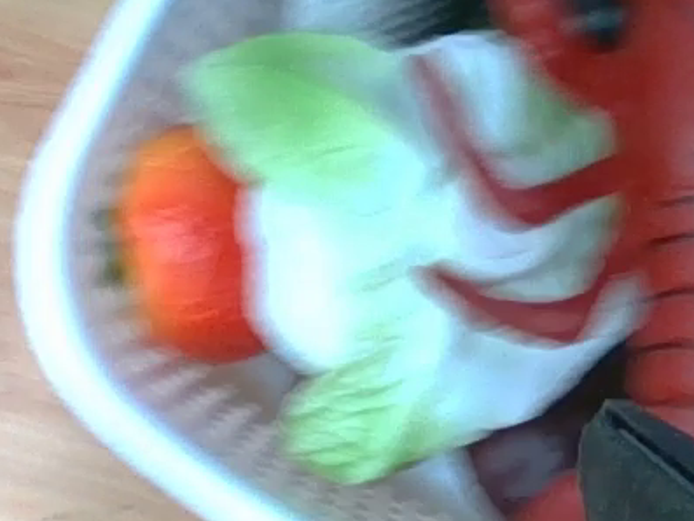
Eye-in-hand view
straight-line distance the point at column 67, row 341 to the point at column 170, row 4 (mm) ... 107
depth separation the point at column 541, row 278 to the point at column 170, row 4 (mm) ... 48
the point at column 177, row 350 camera distance (mm) ... 357
true distance the point at column 107, row 277 to the point at column 630, row 0 (mm) ... 174
range to the point at column 67, row 341 (mm) ... 329
depth of the point at column 107, row 277 (mm) ... 352
est. distance the point at column 177, row 350 to the point at column 18, row 352 (mm) ... 92
